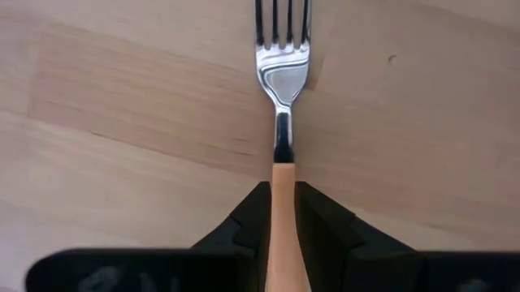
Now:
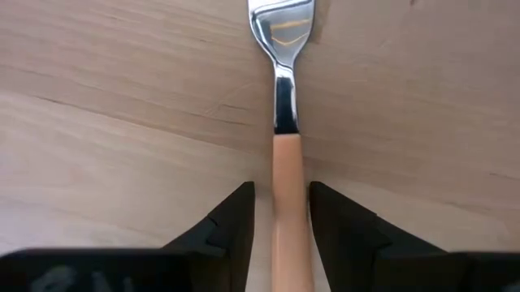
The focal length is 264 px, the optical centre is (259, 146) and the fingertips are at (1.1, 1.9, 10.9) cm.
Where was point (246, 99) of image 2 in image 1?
[252, 134]
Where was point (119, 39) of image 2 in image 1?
[153, 85]
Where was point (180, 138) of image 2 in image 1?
[197, 165]
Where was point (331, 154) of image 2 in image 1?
[326, 182]
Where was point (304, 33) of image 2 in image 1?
[301, 80]
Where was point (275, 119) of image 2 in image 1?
[274, 150]
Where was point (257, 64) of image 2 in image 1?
[262, 106]
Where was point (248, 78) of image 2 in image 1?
[254, 117]
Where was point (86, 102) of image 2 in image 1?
[122, 135]
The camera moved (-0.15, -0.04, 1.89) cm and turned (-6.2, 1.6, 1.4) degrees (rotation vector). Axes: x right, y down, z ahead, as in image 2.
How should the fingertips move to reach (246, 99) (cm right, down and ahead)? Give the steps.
Same point in image 1: (252, 134)
Lens distortion: small
Without the rotation = (252, 134) rotated by (6.2, -1.6, -1.4) degrees = (244, 105)
Shift in y = 105 - 99 = 6 px, too small to triangulate
Depth ≈ 9.8 cm
Right of the camera = (x - centre x) * depth / focal length = (246 - 259) * 9.8 / 264 = -0.5 cm
Down from the camera = (y - centre y) * depth / focal length = (99 - 146) * 9.8 / 264 = -1.7 cm
Offset = (right, down, depth) - fingertips = (-0.5, -1.7, 9.8) - (1.1, 1.9, 10.9) = (-1.6, -3.6, -1.1) cm
Would closing now pinch that exact spot? no
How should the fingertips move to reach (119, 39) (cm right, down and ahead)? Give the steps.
Same point in image 1: (153, 85)
Lens distortion: small
Without the rotation = (153, 85) rotated by (6.2, -1.6, -1.4) degrees = (139, 56)
Shift in x = 139 - 119 = 20 px
Pixels from centre = 139 - 259 = -120 px
Depth = (focal length * move right - pixels from centre * move ahead) / shift = (264 * (-0.15) - (-120) * 1.89) / 20 = (-39.6 - (-226.8)) / 20 = 187.2 / 20 = 9.4 cm
Right of the camera = (x - centre x) * depth / focal length = (119 - 259) * 9.4 / 264 = -5.0 cm
Down from the camera = (y - centre y) * depth / focal length = (39 - 146) * 9.4 / 264 = -3.8 cm
Offset = (right, down, depth) - fingertips = (-5.0, -3.8, 9.4) - (1.1, 1.9, 10.9) = (-6.1, -5.7, -1.5) cm
Would closing now pinch that exact spot? no
